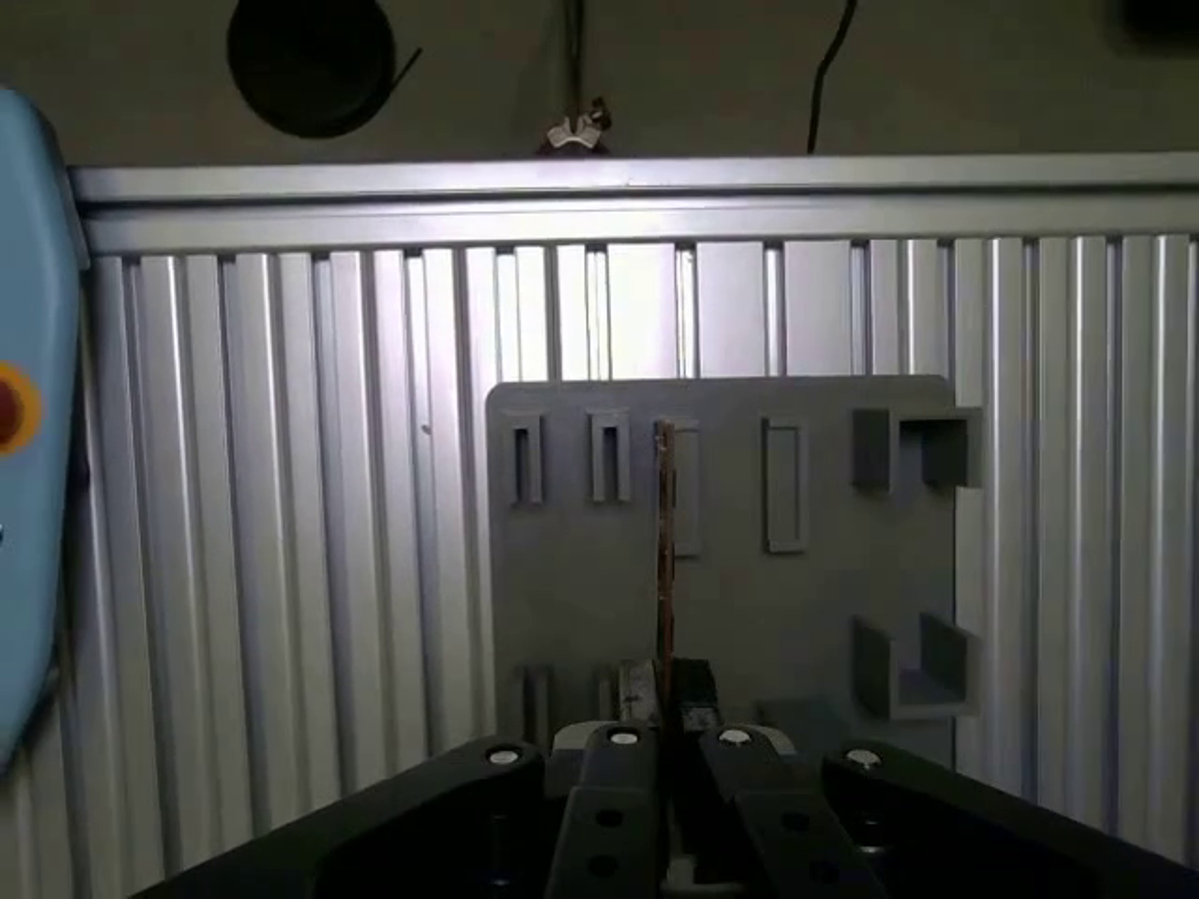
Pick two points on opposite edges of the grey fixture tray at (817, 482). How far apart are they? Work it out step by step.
True size: about 20.5 cm
Edges: (493, 569), (952, 569)
Size in pixels = 952 - 493 = 459 px
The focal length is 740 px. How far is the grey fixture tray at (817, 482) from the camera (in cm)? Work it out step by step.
Depth = focal length * true size / size in pixels = 740 * 20.5 / 459 = 33.1 cm
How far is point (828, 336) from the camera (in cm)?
32.9
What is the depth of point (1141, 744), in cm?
34.8
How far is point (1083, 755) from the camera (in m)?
0.347
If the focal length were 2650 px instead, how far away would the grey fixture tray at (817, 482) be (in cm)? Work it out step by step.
Depth = focal length * true size / size in pixels = 2650 * 20.5 / 459 = 118.4 cm
